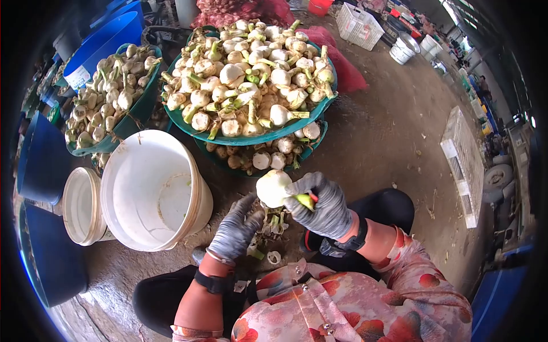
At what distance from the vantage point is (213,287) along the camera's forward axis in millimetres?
250

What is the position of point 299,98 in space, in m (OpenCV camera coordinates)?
(0.059, -0.186, 0.402)

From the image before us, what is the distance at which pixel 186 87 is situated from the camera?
369 millimetres

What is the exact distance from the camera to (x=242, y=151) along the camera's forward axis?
0.572m

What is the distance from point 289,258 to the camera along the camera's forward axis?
688 mm

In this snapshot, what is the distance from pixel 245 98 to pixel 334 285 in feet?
1.454

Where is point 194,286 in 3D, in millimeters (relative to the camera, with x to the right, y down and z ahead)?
(-149, 209, 250)

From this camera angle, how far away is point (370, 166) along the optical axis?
2.831 feet

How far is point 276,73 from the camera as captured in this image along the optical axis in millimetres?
399

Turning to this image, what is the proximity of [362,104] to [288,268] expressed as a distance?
1.058 metres

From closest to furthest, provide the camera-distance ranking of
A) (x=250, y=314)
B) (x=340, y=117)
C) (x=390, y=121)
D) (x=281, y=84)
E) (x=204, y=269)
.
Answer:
(x=250, y=314), (x=204, y=269), (x=281, y=84), (x=340, y=117), (x=390, y=121)

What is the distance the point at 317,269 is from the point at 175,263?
603mm

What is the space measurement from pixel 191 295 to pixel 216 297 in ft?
0.156

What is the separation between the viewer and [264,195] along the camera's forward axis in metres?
0.292

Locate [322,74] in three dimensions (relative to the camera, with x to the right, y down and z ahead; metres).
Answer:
(0.134, -0.283, 0.426)

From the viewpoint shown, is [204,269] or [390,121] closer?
[204,269]

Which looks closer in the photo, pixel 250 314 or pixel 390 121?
pixel 250 314

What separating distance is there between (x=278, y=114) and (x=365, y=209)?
32.2cm

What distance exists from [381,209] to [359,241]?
0.141 meters

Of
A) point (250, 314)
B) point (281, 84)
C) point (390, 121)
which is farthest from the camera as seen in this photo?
point (390, 121)

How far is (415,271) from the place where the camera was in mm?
202

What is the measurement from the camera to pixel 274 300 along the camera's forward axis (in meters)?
0.242

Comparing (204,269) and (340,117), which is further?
(340,117)
